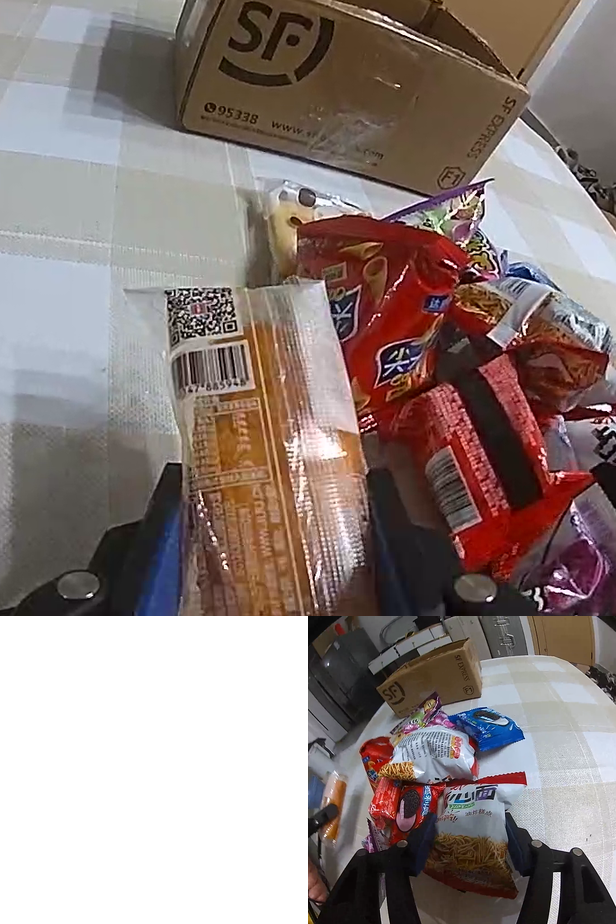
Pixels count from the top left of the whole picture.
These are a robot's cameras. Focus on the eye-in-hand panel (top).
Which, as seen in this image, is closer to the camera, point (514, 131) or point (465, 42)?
point (465, 42)

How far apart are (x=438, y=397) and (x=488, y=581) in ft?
0.528

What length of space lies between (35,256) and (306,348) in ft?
0.561

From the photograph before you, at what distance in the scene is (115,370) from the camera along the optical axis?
0.716 ft

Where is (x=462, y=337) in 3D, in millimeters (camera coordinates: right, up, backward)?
(73, -14, -257)

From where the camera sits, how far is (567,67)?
9.275 feet

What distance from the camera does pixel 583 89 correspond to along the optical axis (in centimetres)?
270.3

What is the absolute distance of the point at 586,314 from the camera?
0.266m

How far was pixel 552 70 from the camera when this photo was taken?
295.2 centimetres

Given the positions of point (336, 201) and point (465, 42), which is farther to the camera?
point (465, 42)

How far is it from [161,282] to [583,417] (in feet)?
0.713

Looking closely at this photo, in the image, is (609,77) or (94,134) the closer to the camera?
(94,134)

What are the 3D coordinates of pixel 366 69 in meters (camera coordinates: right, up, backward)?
(0.039, 0.154, -0.334)

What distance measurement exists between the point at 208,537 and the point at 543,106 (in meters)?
3.490

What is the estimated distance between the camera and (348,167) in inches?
15.44

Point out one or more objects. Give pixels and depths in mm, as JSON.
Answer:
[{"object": "open cardboard box", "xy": [347, 73], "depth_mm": 334}]

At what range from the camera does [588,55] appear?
2.672 metres

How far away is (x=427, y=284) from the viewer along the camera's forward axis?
8.74 inches
